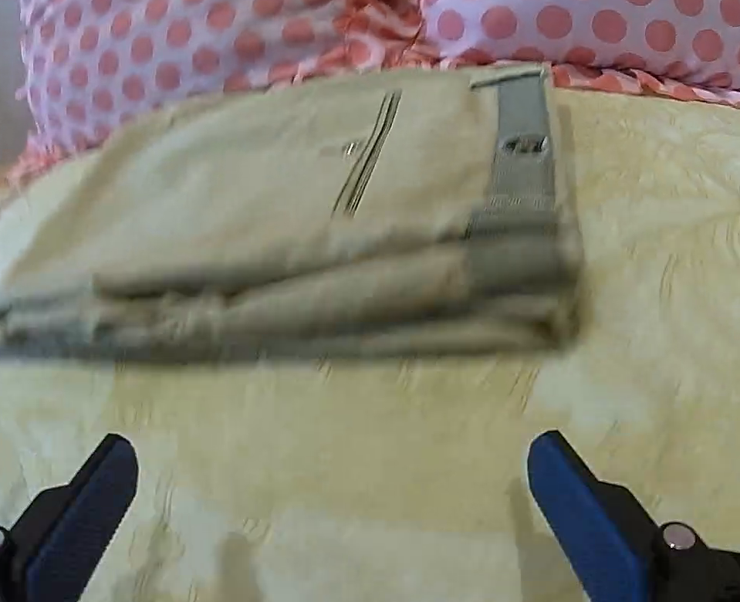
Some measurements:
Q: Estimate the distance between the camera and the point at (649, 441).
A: That's 12.7 cm.
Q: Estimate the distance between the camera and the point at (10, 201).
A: That's 41.5 cm.
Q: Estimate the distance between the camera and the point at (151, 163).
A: That's 29.3 cm.
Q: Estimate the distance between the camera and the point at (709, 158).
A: That's 23.5 cm.
